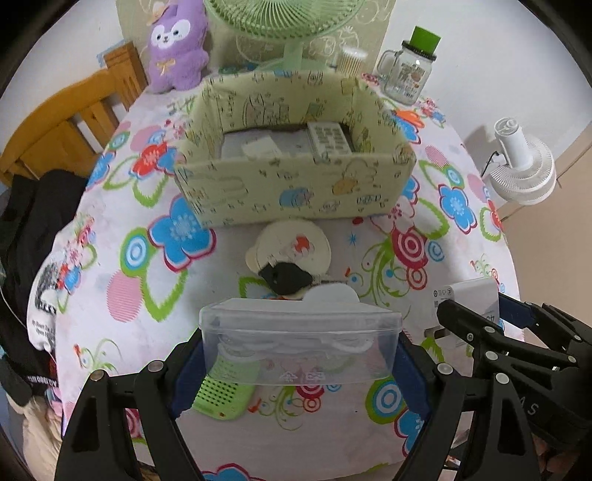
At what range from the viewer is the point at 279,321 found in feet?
0.291

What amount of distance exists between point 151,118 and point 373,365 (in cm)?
47.0

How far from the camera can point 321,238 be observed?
0.739 feet

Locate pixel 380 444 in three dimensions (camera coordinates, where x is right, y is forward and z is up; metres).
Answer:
(0.087, 0.166, -0.194)

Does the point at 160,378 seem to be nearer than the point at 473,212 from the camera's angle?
Yes

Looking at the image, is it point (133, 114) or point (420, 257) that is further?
point (133, 114)

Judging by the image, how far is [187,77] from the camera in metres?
0.298

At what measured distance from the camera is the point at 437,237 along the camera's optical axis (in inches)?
9.92

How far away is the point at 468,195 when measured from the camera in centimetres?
28.8

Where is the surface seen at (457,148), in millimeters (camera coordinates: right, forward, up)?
(318, 331, 218)

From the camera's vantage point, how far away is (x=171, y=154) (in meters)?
0.260

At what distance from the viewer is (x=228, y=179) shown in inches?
6.09

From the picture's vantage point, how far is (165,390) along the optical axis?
59 millimetres

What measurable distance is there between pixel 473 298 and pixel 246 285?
195 millimetres

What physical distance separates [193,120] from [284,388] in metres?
0.256

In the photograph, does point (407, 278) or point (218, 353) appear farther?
point (407, 278)

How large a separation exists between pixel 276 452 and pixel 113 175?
0.417 meters
